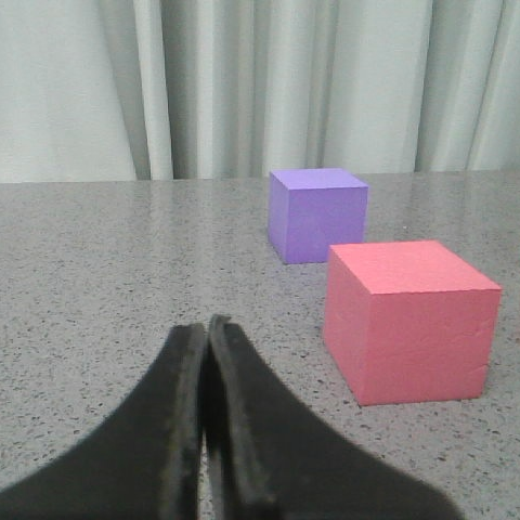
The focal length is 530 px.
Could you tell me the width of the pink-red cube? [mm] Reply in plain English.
Around 86 millimeters, I'd say.
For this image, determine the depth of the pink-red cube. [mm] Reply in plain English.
238 millimeters from the camera.
